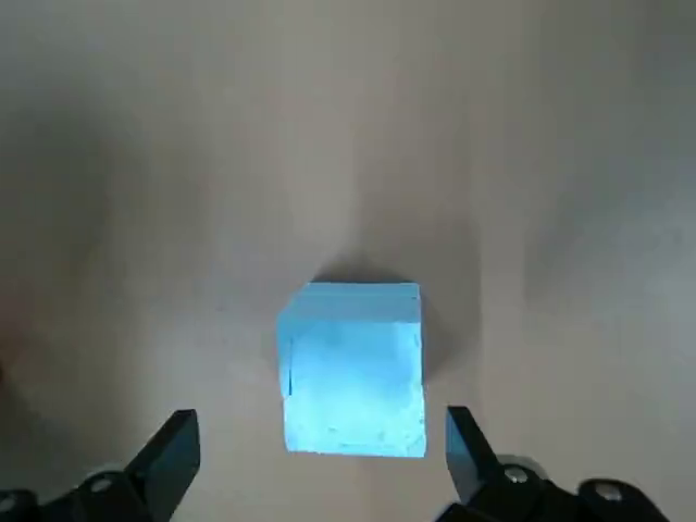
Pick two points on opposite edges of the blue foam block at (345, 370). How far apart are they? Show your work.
True size ~ 5.4 cm
Endpoints: (278, 370), (422, 370)
Apparent size = 422 - 278 = 144 px
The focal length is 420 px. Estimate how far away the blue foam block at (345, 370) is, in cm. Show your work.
Depth = focal length * true size / apparent size = 420 * 5.4 / 144 = 15.8 cm
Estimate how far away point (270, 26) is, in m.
0.195
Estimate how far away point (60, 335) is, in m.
0.243
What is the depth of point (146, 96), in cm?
20.8
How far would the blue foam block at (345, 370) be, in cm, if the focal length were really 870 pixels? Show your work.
Depth = focal length * true size / apparent size = 870 * 5.4 / 144 = 32.6 cm
